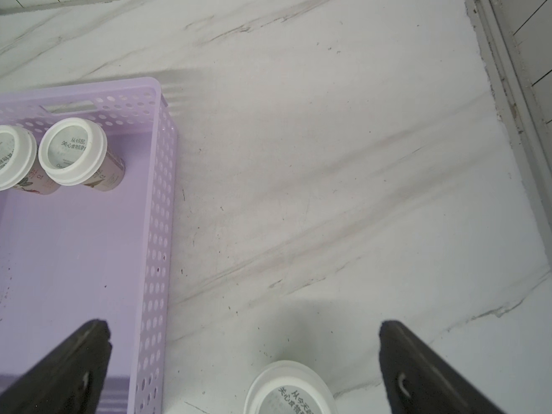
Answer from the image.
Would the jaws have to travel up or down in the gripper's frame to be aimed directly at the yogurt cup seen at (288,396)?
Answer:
down
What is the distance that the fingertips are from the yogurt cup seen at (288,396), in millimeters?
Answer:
165 mm
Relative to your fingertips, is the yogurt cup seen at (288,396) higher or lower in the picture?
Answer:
lower
